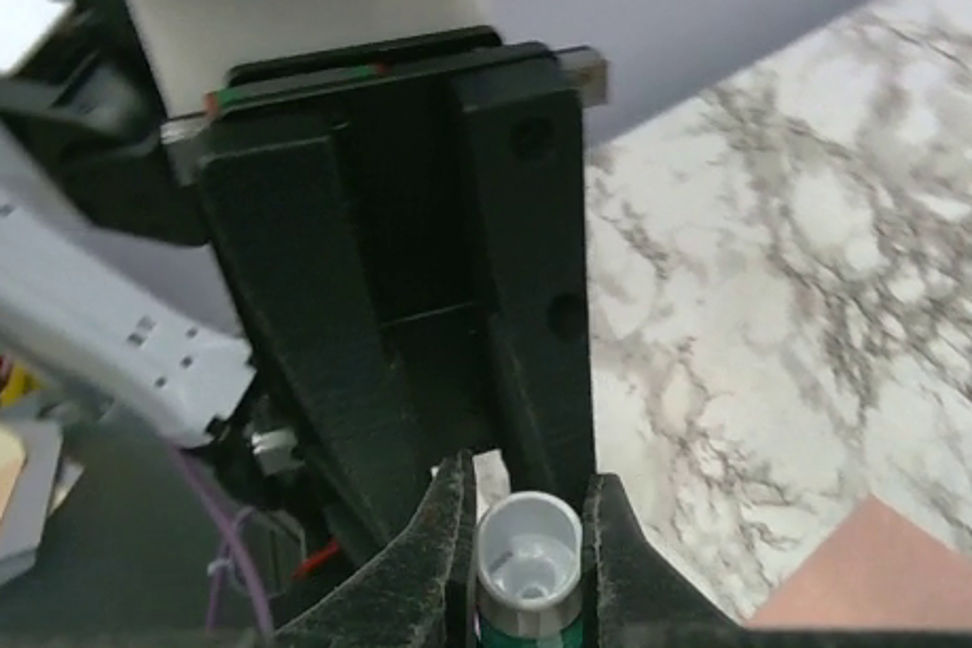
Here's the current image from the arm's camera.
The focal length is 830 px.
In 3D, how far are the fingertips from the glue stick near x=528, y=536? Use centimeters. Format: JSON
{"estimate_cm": 2.5}
